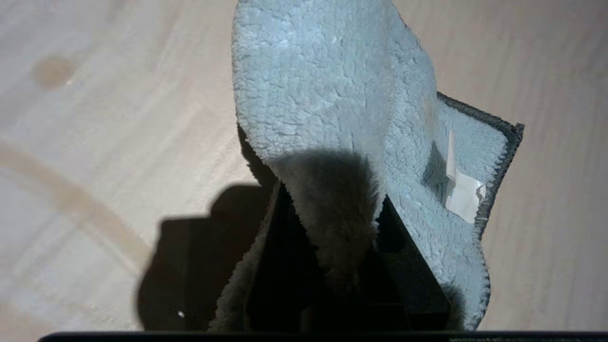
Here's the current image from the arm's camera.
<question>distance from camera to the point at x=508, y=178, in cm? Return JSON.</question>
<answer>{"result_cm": 14.5}</answer>
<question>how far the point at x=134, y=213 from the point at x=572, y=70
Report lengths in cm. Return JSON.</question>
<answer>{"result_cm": 22.2}</answer>
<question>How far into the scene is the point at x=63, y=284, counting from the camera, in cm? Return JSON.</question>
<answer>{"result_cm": 10.6}</answer>
